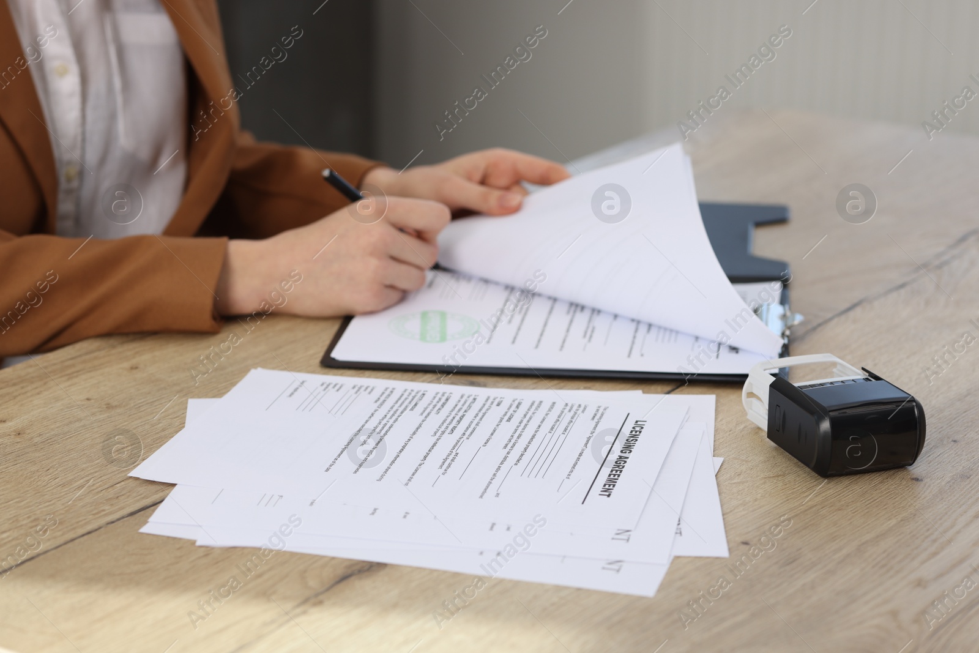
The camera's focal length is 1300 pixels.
distance from camera to the document on clipboard at (588, 285): 825 millimeters
true distance the clipboard at (732, 261) to the pen at (353, 193): 266 millimeters
farther target (the surface at (711, 428), the pen at (353, 193)): The pen at (353, 193)
lens-to-lifted paper page at (615, 249) distance: 827 millimeters
the lifted paper page at (615, 249)–the document on clipboard at (588, 285) distance: 29 millimeters
estimated depth of the clipboard at (732, 261): 900 millimeters
range to the surface at (480, 483): 649 millimeters
the surface at (158, 493) depth from viewpoint: 653 millimeters
